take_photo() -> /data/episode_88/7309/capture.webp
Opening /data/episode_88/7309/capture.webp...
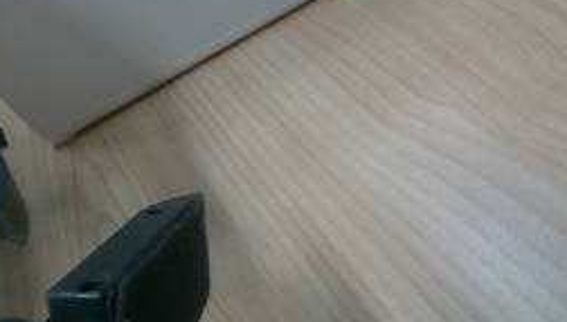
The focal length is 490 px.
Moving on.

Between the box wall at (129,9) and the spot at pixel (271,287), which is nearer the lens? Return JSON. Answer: {"value": "spot at pixel (271,287)"}
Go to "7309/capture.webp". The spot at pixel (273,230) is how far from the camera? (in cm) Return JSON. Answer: {"value_cm": 16.8}
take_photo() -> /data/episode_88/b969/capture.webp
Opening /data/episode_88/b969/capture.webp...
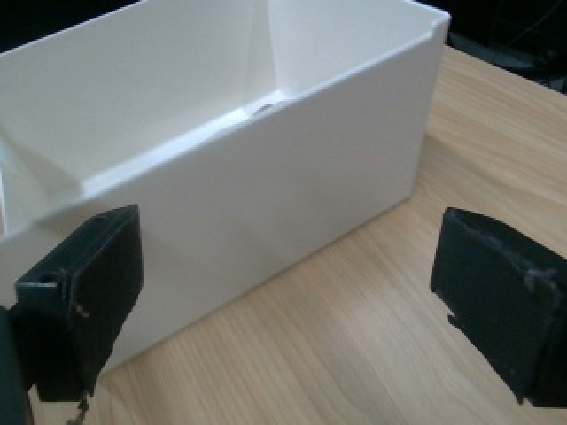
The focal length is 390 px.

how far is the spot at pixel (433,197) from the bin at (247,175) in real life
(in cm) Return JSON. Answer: {"value_cm": 18.5}
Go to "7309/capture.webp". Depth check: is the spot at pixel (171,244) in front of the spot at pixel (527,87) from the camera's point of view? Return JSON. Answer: {"value": true}
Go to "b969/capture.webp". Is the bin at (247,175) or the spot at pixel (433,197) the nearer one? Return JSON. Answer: {"value": "bin at (247,175)"}
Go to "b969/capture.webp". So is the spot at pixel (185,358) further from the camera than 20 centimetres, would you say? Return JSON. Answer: {"value": true}
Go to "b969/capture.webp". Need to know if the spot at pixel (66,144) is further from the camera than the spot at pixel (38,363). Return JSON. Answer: {"value": true}
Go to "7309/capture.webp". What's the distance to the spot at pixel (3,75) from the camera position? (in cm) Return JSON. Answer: {"value_cm": 21.4}
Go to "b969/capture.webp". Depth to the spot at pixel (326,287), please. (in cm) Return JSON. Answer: {"value_cm": 28.2}
